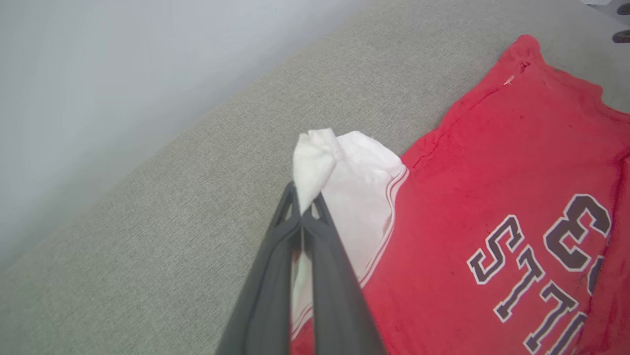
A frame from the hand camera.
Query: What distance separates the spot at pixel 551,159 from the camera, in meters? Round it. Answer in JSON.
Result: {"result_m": 0.24}
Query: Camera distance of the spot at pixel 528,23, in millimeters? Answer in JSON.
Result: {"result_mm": 350}
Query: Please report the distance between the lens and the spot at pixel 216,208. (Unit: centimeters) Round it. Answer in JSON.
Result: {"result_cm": 24}
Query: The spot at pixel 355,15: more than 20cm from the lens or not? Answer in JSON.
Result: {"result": true}
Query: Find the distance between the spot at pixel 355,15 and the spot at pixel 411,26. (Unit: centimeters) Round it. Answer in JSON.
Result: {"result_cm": 9}
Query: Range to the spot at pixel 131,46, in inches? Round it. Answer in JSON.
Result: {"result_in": 12}
